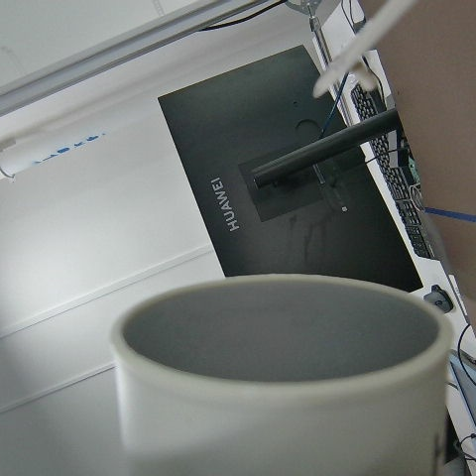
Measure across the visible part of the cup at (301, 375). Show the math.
Actual size ~ 7.4 cm
Opposite edges: (116, 375), (445, 375)
Apparent size = 445 - 116 = 329 px
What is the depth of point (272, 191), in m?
0.838
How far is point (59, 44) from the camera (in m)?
0.653
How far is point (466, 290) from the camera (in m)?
0.704
